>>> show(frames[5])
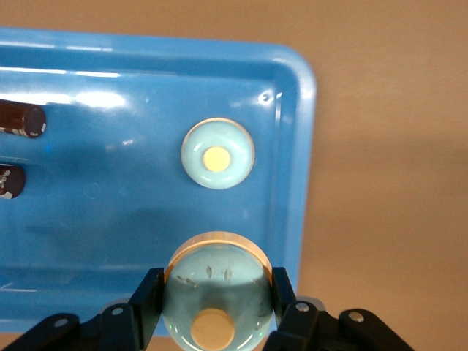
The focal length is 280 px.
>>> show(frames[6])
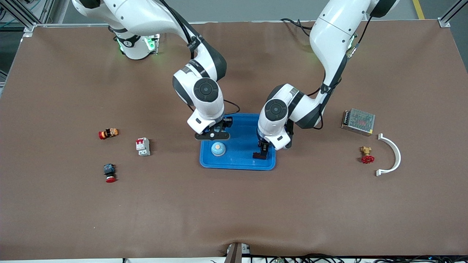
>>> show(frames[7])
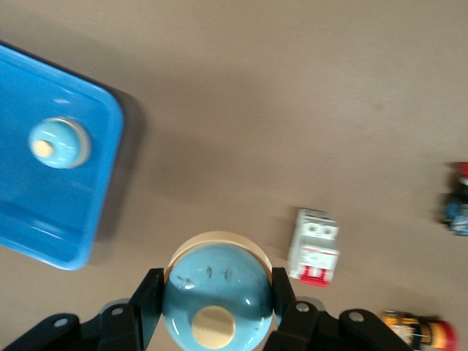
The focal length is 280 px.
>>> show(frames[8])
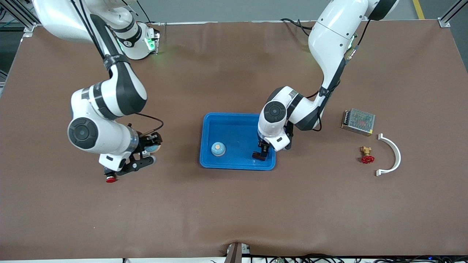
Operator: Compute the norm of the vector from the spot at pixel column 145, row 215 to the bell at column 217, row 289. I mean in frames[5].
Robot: 165 millimeters
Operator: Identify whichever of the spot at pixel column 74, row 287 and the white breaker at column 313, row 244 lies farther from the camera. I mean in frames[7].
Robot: The spot at pixel column 74, row 287
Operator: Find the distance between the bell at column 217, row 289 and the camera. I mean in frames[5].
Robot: 132 millimeters
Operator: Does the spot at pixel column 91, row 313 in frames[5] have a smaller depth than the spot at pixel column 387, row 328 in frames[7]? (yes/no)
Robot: No
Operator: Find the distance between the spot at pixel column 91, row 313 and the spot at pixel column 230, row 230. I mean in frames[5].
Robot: 158 millimeters
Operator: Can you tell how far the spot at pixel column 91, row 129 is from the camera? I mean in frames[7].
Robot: 357 millimeters
